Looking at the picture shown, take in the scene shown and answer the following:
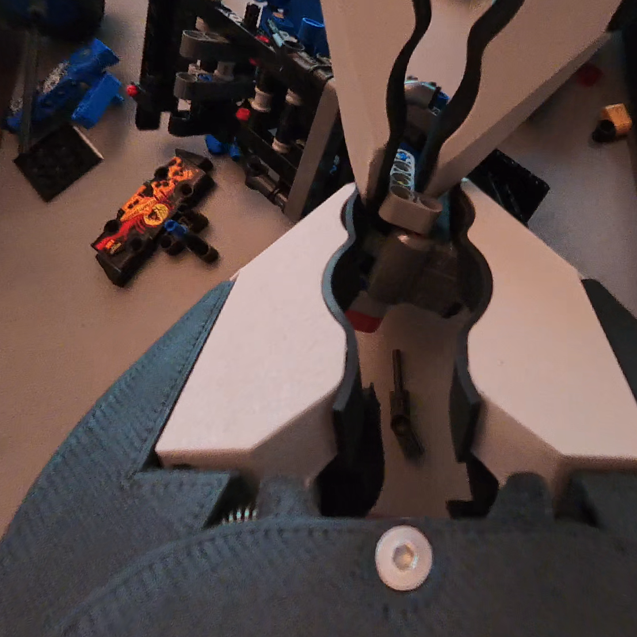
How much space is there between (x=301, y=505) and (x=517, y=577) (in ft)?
0.09

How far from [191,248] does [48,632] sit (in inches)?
6.67

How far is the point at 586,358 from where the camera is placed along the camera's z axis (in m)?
0.07

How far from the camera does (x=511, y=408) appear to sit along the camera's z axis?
68 millimetres

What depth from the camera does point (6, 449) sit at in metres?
0.23

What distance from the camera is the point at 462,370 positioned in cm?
7.4

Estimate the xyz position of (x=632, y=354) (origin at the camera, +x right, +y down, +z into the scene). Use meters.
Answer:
(0.052, 0.006, 0.071)

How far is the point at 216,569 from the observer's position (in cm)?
5.7

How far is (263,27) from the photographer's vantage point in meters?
0.17

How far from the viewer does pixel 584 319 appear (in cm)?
7.8

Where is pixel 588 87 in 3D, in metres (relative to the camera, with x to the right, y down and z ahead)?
(0.131, -0.112, 0.189)

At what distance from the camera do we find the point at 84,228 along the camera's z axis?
0.24m

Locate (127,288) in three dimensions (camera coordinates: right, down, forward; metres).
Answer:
(-0.081, -0.017, 0.227)

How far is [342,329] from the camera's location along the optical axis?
8.5 cm
